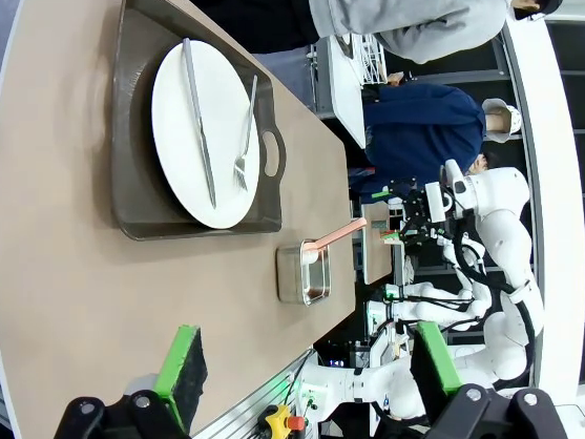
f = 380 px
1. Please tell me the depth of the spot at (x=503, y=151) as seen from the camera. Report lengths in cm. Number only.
367.9
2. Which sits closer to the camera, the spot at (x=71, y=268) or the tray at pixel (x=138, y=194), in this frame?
spot at (x=71, y=268)
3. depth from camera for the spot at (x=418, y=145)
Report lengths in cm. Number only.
193.0
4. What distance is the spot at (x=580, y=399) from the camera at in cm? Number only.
298.2
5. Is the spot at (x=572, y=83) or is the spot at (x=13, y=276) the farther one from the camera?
spot at (x=572, y=83)
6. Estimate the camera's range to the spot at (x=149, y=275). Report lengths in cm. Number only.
39.5
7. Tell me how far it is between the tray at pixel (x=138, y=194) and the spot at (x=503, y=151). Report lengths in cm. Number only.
417.3
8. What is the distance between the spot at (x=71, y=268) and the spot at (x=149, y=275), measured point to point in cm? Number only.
10.6
